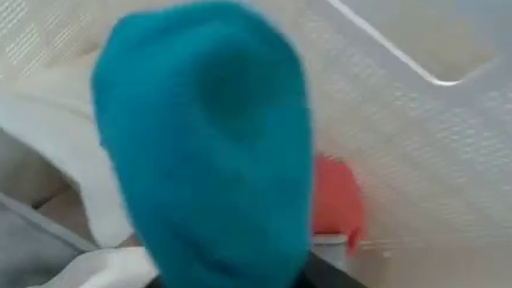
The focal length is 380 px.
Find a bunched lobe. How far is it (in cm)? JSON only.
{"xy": [205, 178], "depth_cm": 6.6}
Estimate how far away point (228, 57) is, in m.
0.066
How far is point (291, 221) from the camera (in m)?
0.077
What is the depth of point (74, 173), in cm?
14.9
